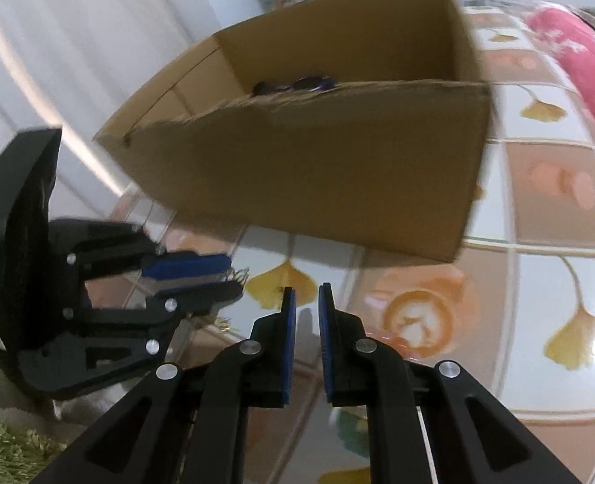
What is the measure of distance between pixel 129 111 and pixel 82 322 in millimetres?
221

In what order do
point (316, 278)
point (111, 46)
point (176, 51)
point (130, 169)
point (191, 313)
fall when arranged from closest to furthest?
point (191, 313)
point (316, 278)
point (130, 169)
point (111, 46)
point (176, 51)

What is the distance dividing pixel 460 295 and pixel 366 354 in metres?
0.091

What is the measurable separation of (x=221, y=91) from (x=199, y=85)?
4.0cm

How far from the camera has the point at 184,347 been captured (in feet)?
0.577

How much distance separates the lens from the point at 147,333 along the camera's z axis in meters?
0.118

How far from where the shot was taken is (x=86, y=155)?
36.37 inches

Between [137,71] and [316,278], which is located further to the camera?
[137,71]

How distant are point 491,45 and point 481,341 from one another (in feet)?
1.260

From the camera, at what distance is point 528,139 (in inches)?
5.99

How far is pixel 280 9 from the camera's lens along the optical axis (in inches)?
8.87

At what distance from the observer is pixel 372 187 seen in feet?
0.374

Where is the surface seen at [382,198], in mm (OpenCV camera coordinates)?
(39, -19, 118)

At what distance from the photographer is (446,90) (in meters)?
0.061

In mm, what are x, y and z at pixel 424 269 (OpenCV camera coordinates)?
(75, 17, 148)

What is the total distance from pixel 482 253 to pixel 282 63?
1.018ft

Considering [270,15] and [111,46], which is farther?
[111,46]

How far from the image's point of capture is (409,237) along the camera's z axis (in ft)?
0.452

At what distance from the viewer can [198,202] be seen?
209 millimetres

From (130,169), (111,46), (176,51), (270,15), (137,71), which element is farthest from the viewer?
(176,51)

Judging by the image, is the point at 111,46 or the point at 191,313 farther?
the point at 111,46

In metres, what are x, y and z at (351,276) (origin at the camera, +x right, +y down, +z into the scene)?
(0.033, 0.021, 0.163)

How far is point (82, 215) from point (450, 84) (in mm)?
1396
